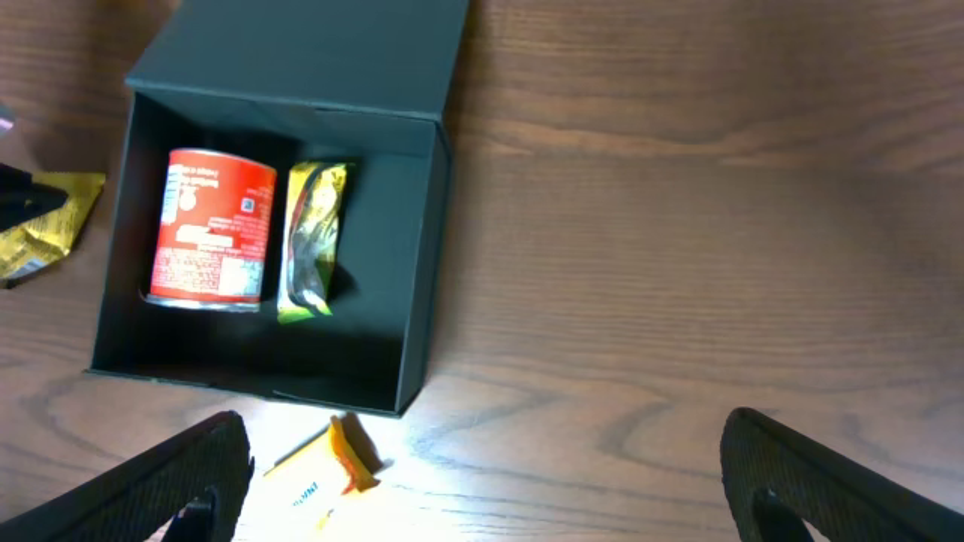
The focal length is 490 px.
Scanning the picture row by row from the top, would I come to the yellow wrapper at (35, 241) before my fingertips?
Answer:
yes
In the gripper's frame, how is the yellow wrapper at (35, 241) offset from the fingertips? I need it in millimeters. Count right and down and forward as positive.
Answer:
-324, 57, 255
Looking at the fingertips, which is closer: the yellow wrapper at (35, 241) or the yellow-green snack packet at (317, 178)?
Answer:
yellow-green snack packet
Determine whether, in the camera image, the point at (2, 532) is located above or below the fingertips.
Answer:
below
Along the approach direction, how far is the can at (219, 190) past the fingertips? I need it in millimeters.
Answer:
230
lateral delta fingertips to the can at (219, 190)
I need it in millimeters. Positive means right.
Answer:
-167
